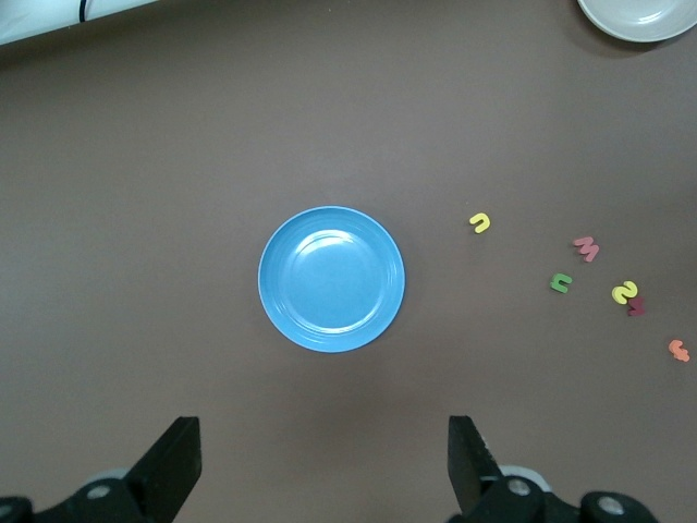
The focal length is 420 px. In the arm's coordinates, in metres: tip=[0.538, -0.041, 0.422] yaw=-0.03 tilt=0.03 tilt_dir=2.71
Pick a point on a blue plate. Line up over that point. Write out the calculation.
Blue plate: pixel (330, 267)
Where the gripper would land: (353, 288)
Gap right in the image ≈ -0.032 m
Gap up in the image ≈ 0.029 m
Image right, in the arm's axes = (cos(yaw), sin(yaw)) = (cos(-0.03), sin(-0.03)) = (1.000, -0.030)
Image up, in the arm's axes = (-sin(yaw), cos(yaw)) = (0.030, 1.000)
Move = gap right × image right + gap up × image up = -0.032 × (1.000, -0.030) + 0.029 × (0.030, 1.000) = (-0.031, 0.030) m
Target = tip + move = (0.538, -0.041) + (-0.031, 0.030) = (0.507, -0.011) m
Distance to move = √((-0.031)² + 0.030²) = 0.043 m
Lined up before the move (within 0.02 m)? 0.043 ≥ 0.02, so no
